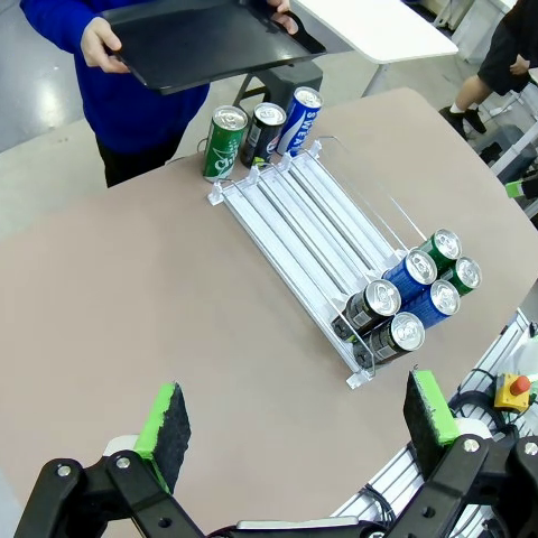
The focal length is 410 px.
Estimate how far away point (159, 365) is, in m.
0.523
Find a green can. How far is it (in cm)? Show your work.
Location: (229, 120)
Edge pixels: (208, 139), (238, 149)
Size in pixels = √((238 - 208)² + (149 - 139)²) = 32 px
Physical size ≈ 4.8 cm
Depth = focal length · physical size / size in pixels = 410 · 4.8 / 32 = 61.5 cm
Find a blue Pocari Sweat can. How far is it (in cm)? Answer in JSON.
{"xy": [438, 302], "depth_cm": 51.0}
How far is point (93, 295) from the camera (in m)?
0.537
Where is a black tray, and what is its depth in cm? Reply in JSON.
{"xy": [179, 44], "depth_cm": 61.0}
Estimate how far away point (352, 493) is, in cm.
51.3
